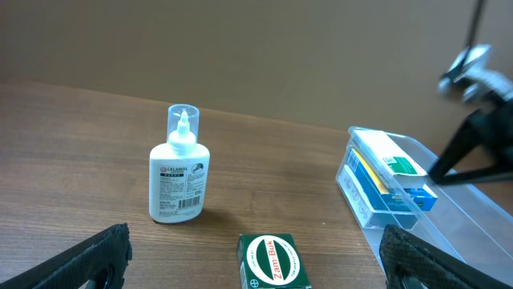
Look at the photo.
The TCP, moving up or down in the tool frame to center on the green Zam-Buk box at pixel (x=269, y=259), needs to go 14.9 cm down.
Measured left/right from the fingertips, the bottle sits 7.8 cm left.
To reach the green Zam-Buk box, the hand has to go right.
